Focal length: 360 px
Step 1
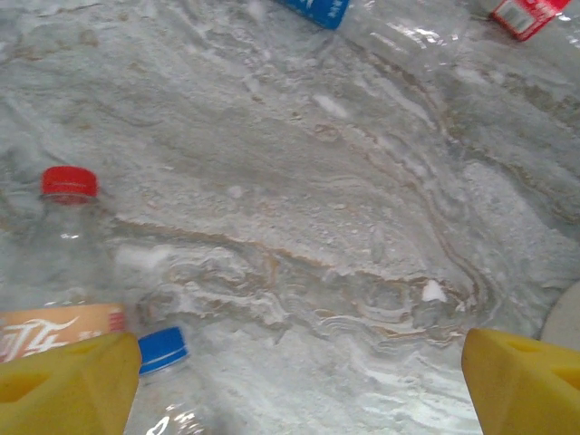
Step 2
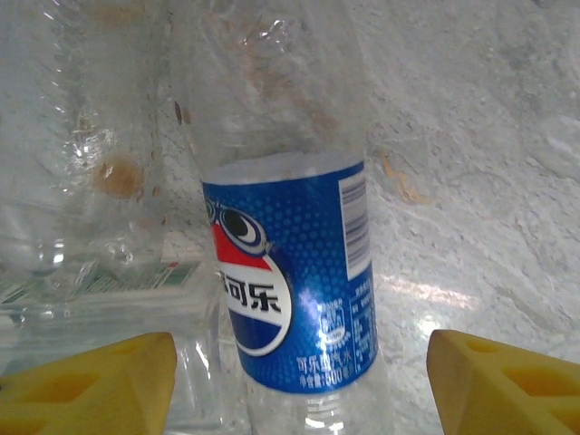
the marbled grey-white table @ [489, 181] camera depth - 16 cm
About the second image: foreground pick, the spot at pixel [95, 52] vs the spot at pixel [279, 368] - the spot at pixel [279, 368]
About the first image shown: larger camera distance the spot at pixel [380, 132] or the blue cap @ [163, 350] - the spot at pixel [380, 132]
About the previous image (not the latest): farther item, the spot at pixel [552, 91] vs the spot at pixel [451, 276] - the spot at pixel [552, 91]
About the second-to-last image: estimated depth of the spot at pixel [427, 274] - 29 cm
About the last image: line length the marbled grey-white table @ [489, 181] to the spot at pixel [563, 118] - 4 cm
